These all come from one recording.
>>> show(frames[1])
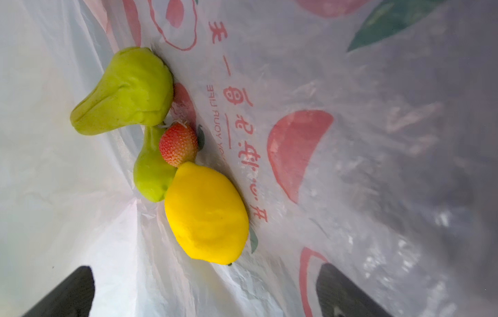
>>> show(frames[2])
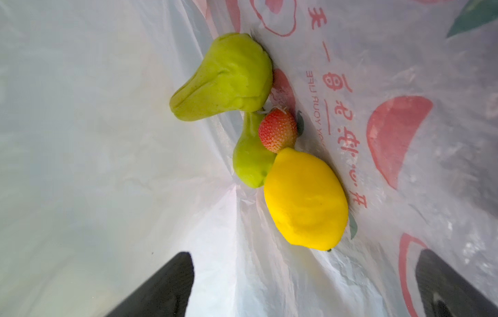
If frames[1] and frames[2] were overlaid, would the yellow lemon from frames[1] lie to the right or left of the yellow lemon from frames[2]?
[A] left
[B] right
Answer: [A] left
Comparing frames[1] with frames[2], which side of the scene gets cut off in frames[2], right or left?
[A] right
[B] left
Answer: [A] right
